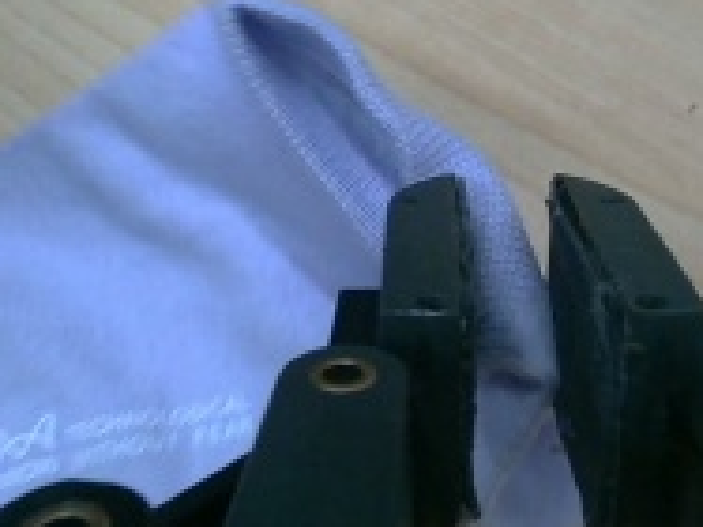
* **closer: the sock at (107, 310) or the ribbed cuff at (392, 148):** The ribbed cuff
